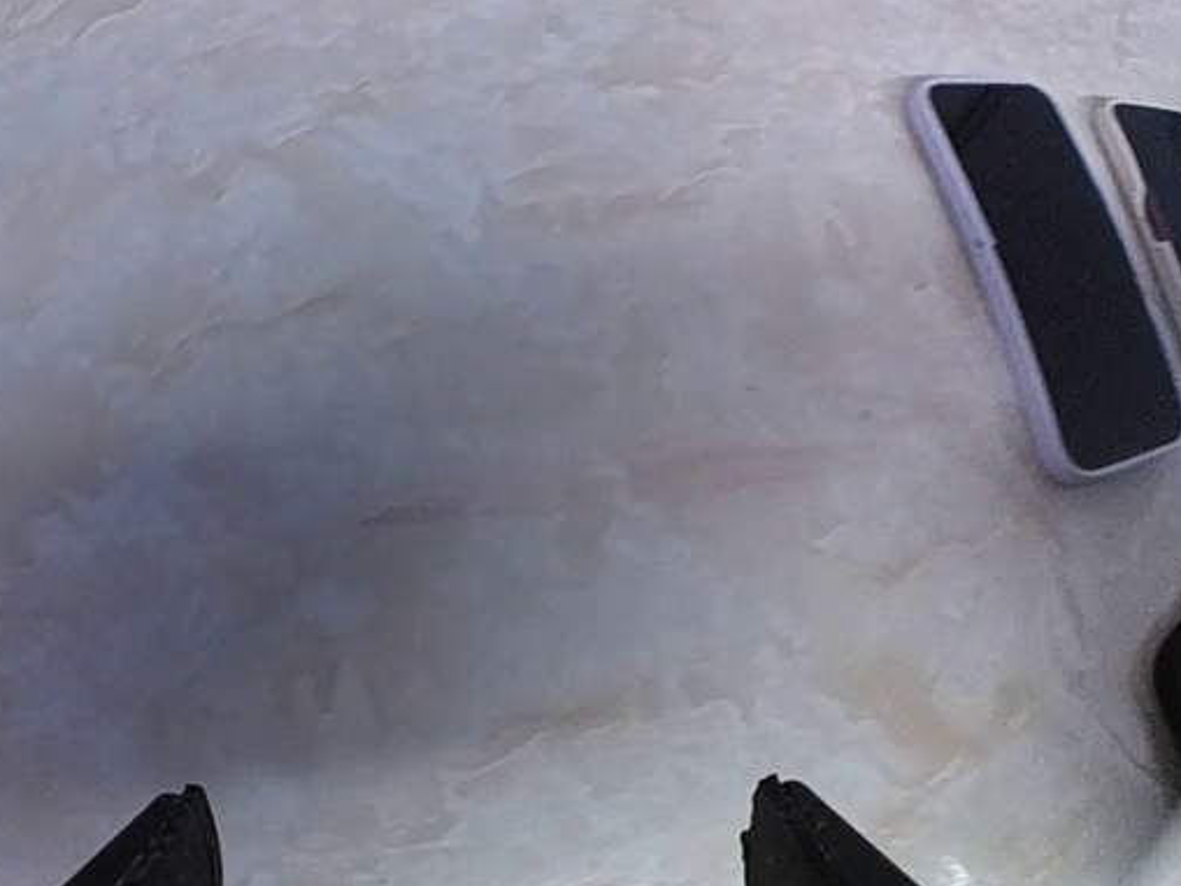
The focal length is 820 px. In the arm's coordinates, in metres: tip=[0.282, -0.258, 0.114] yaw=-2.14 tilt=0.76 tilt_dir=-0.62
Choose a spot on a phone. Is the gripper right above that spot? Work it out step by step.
Phone: pixel (1042, 243)
Going straight down, the gripper lands at: (460, 758)
Error right in the image ~ 0.201 m
Error up in the image ~ 0.145 m
Image right, in the arm's axes = (cos(yaw), sin(yaw)) = (cos(-2.14), sin(-2.14)) = (-0.539, -0.842)
Image up, in the arm's axes = (-sin(yaw), cos(yaw)) = (0.842, -0.539)
Move = error right * image right + error up * image up = 0.201 * (-0.539, -0.842) + 0.145 * (0.842, -0.539) = (0.014, -0.247) m
Goal = tip + move = (0.282, -0.258) + (0.014, -0.247) = (0.296, -0.505) m
Distance to move = sqrt(0.014**2 + (-0.247)**2) = 0.247 m
Lined up (within 0.02 m)? 0.247 >= 0.02, so no
